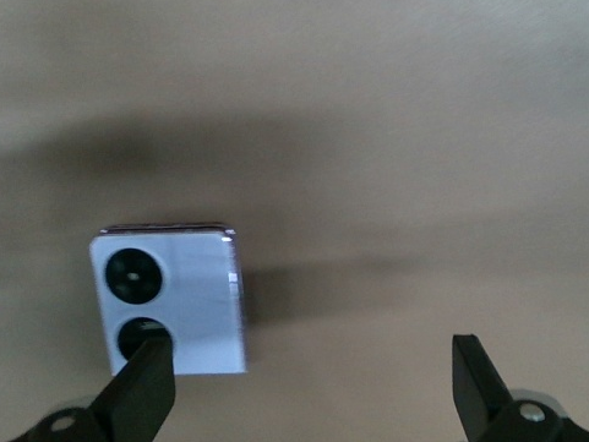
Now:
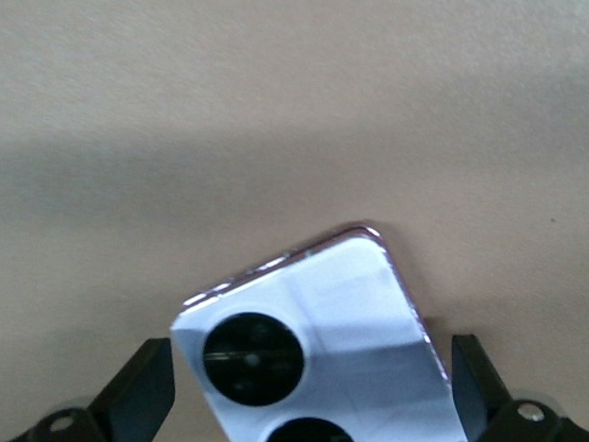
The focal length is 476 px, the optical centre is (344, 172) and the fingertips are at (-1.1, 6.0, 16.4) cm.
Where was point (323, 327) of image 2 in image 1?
[181, 274]
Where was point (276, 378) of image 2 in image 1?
[143, 291]
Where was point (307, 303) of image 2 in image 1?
[177, 258]
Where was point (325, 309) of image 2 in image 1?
[186, 264]
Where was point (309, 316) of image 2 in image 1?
[175, 265]
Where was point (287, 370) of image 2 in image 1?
[151, 289]
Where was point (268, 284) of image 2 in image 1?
[159, 239]
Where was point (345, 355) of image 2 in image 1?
[192, 291]
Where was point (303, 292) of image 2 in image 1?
[177, 251]
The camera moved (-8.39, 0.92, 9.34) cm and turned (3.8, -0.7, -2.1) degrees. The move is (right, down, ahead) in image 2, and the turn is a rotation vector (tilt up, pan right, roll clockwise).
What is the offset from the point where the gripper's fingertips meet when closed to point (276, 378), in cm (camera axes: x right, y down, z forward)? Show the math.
Same point in image 1: (143, 291)
Lens distortion: small
With the camera's turn undone = (143, 291) rotated by (-3.8, 0.7, 2.1) degrees = (141, 317)
Parallax in x = 141 - 276 = -135 px
Pixels from centre = 141 - 344 = -203 px
Depth = (focal length * move right - pixels from centre * move ahead) / parallax = (476 * (-8.39) - (-203) * 9.34) / (-135) = (-3993.64 - (-1896.02)) / (-135) = -2097.62 / (-135) = 15.5 cm
Right of the camera = (x - centre x) * depth / focal length = (276 - 344) * 15.5 / 476 = -2.2 cm
Down from the camera = (y - centre y) * depth / focal length = (378 - 172) * 15.5 / 476 = 6.7 cm
From the fingertips = (right, down, depth) - fingertips = (-2.2, 6.7, 15.5) - (-1.1, 6.0, 16.4) = (-1.1, 0.7, -0.9) cm
Between the fingers? yes
